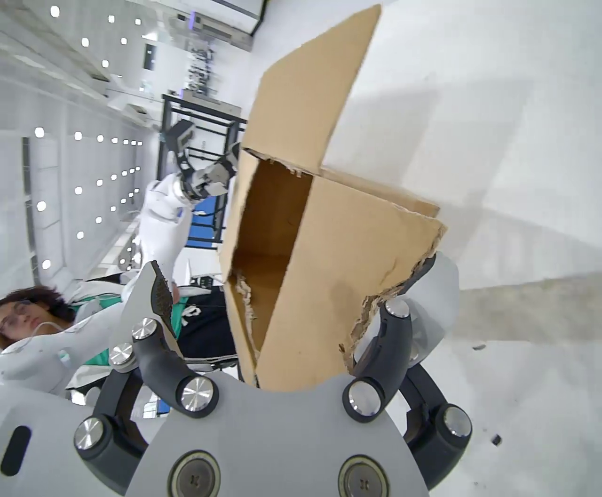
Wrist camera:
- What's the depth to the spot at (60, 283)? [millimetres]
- It's roughly 3998 mm from the lens.
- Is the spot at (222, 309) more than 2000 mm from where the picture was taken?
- No
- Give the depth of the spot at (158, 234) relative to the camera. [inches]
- I'd say 21.2 in.
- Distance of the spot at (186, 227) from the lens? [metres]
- About 0.566 m from the camera.
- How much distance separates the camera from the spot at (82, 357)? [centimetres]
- It's 48.6 cm away.
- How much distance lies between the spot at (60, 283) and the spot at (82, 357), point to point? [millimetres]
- I'd say 5206 mm.
